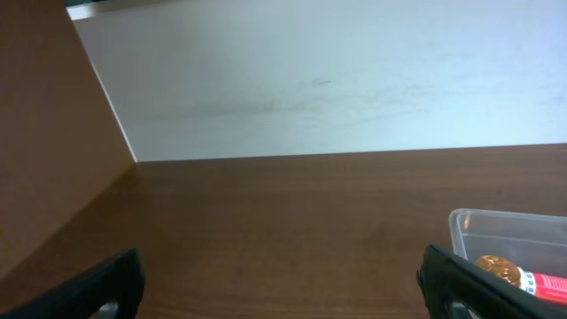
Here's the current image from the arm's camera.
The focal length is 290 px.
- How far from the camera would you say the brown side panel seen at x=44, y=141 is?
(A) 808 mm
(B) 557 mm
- B
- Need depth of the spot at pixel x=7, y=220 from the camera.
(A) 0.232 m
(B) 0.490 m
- B
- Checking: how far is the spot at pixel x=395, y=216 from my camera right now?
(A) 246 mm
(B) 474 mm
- B
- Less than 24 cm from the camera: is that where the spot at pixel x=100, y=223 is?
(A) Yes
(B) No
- B
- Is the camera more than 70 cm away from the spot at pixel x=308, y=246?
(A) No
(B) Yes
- A
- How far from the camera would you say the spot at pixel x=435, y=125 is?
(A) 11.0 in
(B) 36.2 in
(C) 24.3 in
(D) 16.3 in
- C
